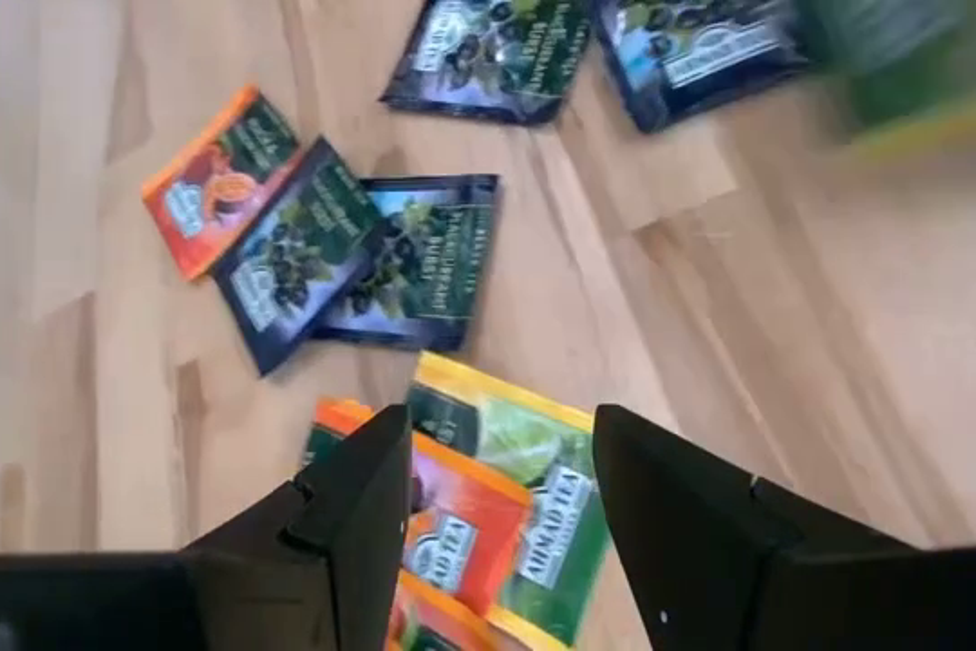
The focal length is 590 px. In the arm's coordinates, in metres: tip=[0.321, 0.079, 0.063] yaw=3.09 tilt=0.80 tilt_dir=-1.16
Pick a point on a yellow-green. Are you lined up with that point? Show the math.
Yellow-green: pixel (553, 541)
Where the gripper would land if lowered straight down: (595, 465)
Error right in the image ≈ -0.012 m
Error up in the image ≈ -0.022 m
Image right, in the arm's axes = (cos(yaw), sin(yaw)) = (cos(3.09), sin(3.09)) = (-0.999, 0.052)
Image up, in the arm's axes = (-sin(yaw), cos(yaw)) = (-0.052, -0.999)
Move = error right × image right + error up × image up = -0.012 × (-0.999, 0.052) + (-0.022) × (-0.052, -0.999) = (0.013, 0.021) m
Goal = tip + move = (0.321, 0.079) + (0.013, 0.021) = (0.334, 0.100) m
Length of the move = √(0.013² + 0.021²) = 0.025 m
Lined up (within 0.02 m)? 0.025 ≥ 0.02, so no
